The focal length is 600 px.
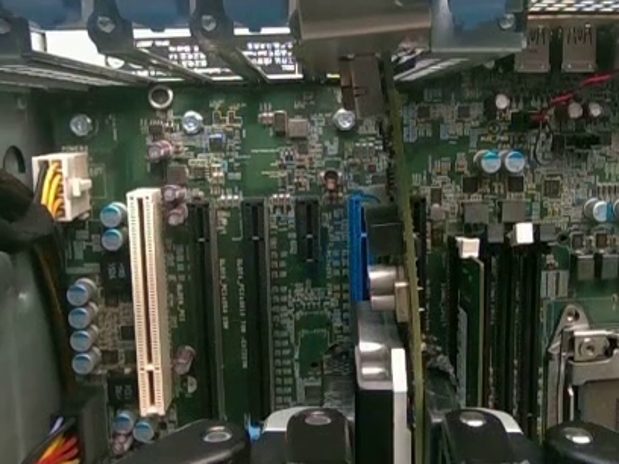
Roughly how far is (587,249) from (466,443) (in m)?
0.172

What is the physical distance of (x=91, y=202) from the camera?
24.2 cm

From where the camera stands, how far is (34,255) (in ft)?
0.784

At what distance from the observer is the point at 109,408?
0.253 m

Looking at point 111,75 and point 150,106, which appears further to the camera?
point 150,106

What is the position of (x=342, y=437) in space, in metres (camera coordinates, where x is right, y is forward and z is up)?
(0.006, 0.103, -0.034)

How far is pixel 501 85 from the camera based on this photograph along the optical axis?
229mm

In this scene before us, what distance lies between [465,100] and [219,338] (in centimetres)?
13.9

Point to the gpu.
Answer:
[390, 272]

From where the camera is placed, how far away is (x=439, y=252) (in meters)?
0.243

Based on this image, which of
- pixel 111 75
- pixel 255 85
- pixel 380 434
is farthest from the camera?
pixel 255 85

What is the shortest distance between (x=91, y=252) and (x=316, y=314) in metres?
0.094

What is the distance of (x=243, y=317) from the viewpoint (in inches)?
9.85

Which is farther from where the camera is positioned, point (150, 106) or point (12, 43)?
point (150, 106)

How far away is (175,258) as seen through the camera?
0.808ft

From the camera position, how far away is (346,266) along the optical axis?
0.246m

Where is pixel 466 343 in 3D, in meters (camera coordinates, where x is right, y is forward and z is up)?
(0.061, 0.231, -0.043)

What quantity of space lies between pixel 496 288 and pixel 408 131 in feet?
0.244
